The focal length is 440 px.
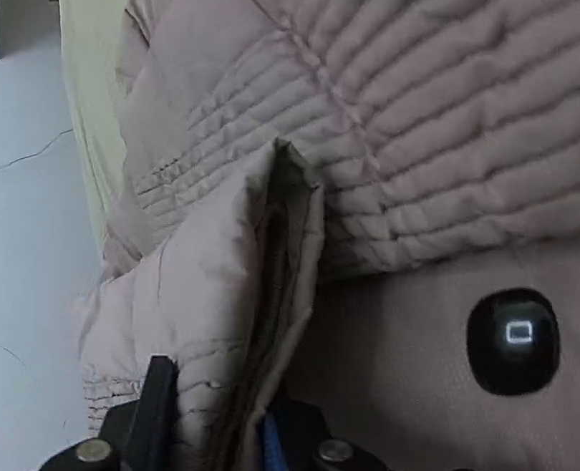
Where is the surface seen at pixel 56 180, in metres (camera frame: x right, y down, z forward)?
(-0.940, -0.234, 1.605)

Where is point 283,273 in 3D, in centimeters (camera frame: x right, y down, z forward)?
(-0.2, 1.0, 11.2)

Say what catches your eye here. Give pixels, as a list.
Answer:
- coat (460, 66)
- sleeve (495, 59)

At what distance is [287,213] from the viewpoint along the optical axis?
114 mm

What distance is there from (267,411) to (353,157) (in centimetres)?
6.5

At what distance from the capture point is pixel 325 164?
0.12 meters

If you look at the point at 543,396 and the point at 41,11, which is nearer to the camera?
the point at 543,396

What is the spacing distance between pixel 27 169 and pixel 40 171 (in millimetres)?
56

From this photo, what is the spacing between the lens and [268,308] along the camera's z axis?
0.11 meters

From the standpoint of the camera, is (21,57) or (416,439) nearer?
(416,439)

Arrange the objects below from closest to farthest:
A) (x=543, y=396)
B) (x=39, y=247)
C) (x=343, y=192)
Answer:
1. (x=543, y=396)
2. (x=343, y=192)
3. (x=39, y=247)

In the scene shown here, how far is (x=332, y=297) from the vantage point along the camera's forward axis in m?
0.14

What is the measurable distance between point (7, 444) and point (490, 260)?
177.5 cm

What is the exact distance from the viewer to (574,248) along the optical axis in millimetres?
78

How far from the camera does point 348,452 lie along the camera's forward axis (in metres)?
0.08

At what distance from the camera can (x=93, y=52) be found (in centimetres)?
51.4

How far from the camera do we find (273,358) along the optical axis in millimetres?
105

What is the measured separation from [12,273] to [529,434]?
1.73 metres
